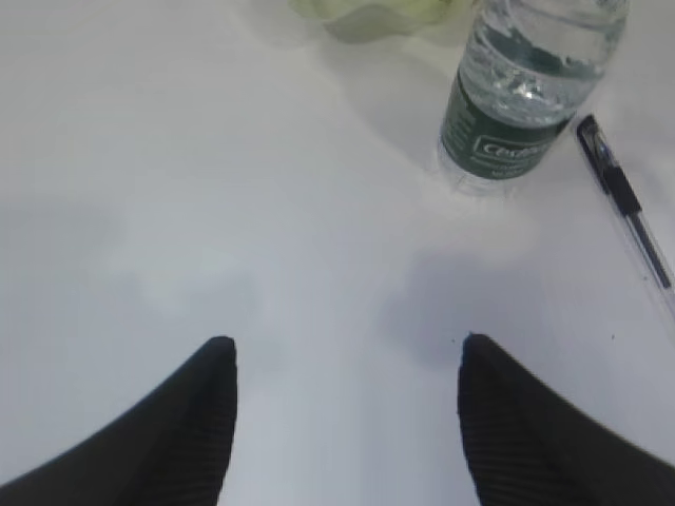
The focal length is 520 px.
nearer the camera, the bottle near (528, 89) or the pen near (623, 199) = the bottle
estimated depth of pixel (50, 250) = 31.0 cm
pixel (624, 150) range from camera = 31.9 cm
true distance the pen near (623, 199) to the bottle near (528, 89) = 12.9 cm
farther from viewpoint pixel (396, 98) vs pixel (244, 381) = pixel (396, 98)
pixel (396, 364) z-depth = 28.0 cm
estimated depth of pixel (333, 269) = 30.0 cm
